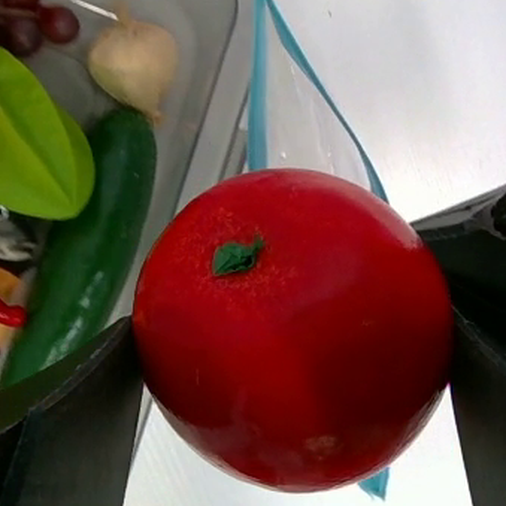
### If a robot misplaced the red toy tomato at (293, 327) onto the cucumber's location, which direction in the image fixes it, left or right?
right

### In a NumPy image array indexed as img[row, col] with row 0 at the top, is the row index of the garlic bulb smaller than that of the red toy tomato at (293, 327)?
yes

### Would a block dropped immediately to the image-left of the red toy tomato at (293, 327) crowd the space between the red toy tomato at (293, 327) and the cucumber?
yes

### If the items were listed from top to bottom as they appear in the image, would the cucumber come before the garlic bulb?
no

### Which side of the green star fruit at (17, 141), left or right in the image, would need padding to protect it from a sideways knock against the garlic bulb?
right

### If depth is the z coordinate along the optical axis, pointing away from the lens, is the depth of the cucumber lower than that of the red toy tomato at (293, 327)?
no

